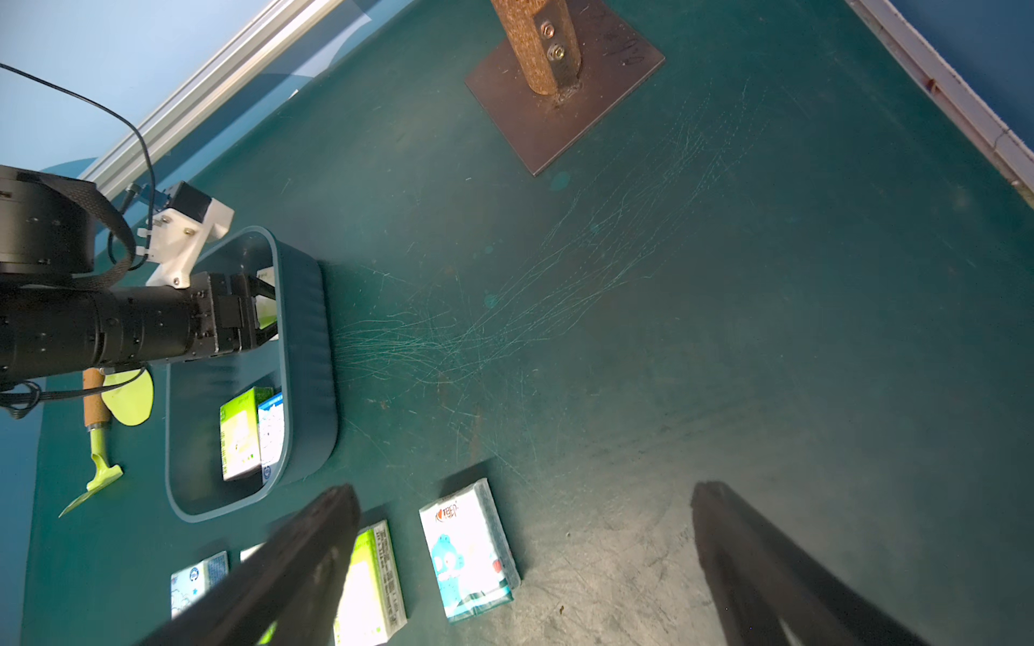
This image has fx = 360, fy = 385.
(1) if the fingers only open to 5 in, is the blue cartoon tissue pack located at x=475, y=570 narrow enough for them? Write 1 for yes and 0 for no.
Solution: 1
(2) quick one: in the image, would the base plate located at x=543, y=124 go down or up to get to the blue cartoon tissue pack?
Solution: Down
